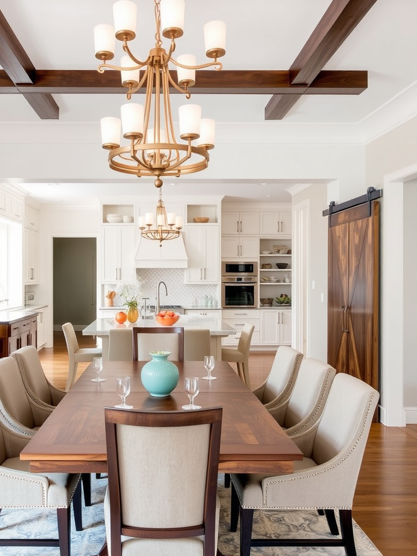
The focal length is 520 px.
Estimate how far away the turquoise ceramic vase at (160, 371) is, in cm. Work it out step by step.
Edges: (160, 351), (160, 397)
Physical span ≈ 22.6 cm
Span in the image = 397 - 351 = 46 px
Depth = focal length · physical span / span in the image = 520 · 22.6 / 46 = 255.5 cm
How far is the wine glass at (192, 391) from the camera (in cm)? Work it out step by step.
Edges: (189, 377), (191, 410)
Physical span ≈ 14.6 cm
Span in the image = √((191 - 189)² + (410 - 377)²) = 33 px
Depth = focal length · physical span / span in the image = 520 · 14.6 / 33 = 230.1 cm
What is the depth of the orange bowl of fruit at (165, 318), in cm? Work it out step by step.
Edges: (155, 318), (179, 318)
Physical span ≈ 23.4 cm
Span in the image = 179 - 155 = 24 px
Depth = focal length · physical span / span in the image = 520 · 23.4 / 24 = 507.0 cm
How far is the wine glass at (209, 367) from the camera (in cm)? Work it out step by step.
Edges: (209, 355), (209, 380)
Physical span ≈ 14.6 cm
Span in the image = 380 - 355 = 25 px
Depth = focal length · physical span / span in the image = 520 · 14.6 / 25 = 303.7 cm
